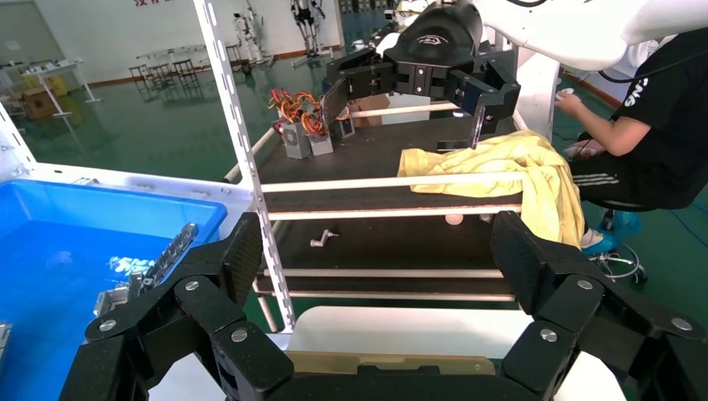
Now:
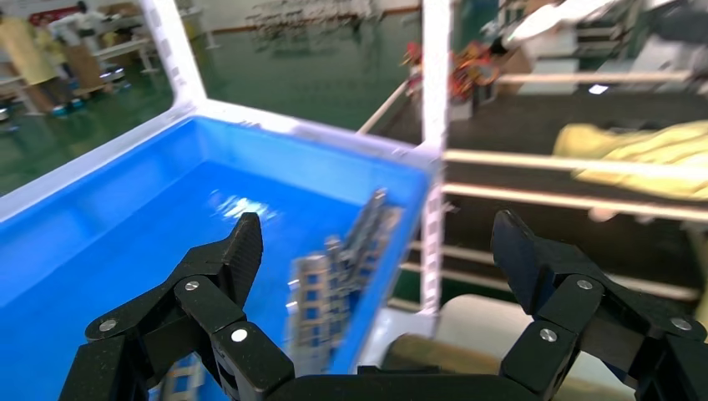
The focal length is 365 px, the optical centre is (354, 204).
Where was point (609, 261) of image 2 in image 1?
[461, 259]
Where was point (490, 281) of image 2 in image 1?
[366, 294]
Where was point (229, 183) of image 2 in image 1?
[50, 238]
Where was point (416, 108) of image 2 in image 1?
[286, 146]
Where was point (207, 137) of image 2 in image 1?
[27, 198]
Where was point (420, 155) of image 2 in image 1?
[240, 191]
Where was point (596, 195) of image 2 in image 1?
[427, 204]
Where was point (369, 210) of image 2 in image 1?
[176, 242]
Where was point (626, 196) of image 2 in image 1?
[448, 202]
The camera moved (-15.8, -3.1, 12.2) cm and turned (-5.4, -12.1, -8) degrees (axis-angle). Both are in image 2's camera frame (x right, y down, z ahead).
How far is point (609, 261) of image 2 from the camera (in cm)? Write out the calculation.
In image 1: (461, 259)
Lens distortion: small
Corrected for the turn = (461, 259) rotated by (5.4, 12.1, 8) degrees = (542, 249)
Parallax in x = 542 - 609 = -67 px
Pixels from centre = 542 - 354 = 188 px
Depth = (focal length * move right - pixels from centre * move ahead) / parallax = (365 * (-15.8) - 188 * 12.2) / (-67) = (-5767 - 2293.6) / (-67) = -8060.6 / (-67) = 120.3 cm
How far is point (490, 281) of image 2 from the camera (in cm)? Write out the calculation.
In image 1: (366, 294)
Lens distortion: small
Corrected for the turn = (366, 294) rotated by (5.4, 12.1, 8) degrees = (433, 266)
Parallax in x = 433 - 490 = -57 px
Pixels from centre = 433 - 354 = 79 px
Depth = (focal length * move right - pixels from centre * move ahead) / parallax = (365 * (-15.8) - 79 * 12.2) / (-57) = (-5767 - 963.8) / (-57) = -6730.8 / (-57) = 118.1 cm
